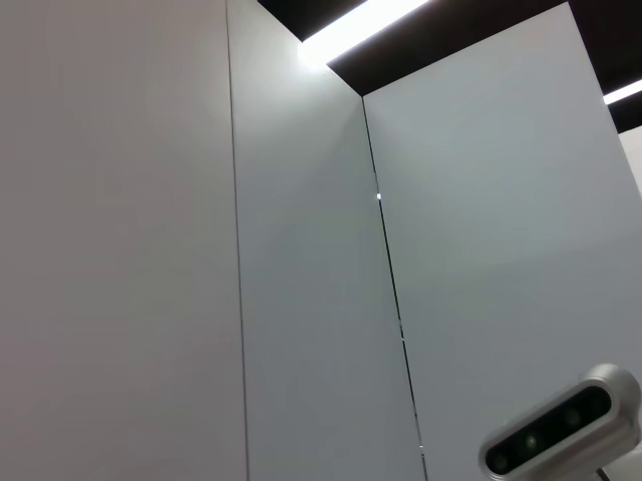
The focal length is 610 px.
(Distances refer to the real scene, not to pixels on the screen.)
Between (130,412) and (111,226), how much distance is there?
15.3cm

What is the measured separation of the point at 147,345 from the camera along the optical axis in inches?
20.20

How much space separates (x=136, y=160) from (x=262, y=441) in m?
0.30

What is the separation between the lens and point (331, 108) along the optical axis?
3.404ft

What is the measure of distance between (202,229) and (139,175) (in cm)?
8.8

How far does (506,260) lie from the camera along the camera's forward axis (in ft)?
3.07

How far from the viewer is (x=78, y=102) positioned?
52.6 cm

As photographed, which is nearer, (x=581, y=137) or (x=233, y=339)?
(x=233, y=339)

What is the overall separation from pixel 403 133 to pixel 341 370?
0.52 metres

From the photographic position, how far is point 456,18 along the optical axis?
252.4 centimetres

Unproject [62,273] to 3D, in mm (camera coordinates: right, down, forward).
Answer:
(-189, 23, 462)

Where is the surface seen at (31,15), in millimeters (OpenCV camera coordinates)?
(-233, -188, 508)

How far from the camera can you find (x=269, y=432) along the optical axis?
620 mm

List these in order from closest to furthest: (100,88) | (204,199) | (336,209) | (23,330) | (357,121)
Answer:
1. (23,330)
2. (100,88)
3. (204,199)
4. (336,209)
5. (357,121)

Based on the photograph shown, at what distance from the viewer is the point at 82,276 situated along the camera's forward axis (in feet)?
1.57

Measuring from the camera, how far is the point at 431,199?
3.452ft

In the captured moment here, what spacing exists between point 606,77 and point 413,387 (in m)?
2.37

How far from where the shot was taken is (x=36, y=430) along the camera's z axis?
1.341 ft

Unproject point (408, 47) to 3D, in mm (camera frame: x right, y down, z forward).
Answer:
(414, -860, 2695)

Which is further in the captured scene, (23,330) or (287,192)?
(287,192)

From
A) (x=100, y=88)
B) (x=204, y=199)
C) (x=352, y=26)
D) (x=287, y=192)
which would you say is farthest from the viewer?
(x=352, y=26)

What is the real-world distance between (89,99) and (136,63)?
0.296ft

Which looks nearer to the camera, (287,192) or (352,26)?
(287,192)
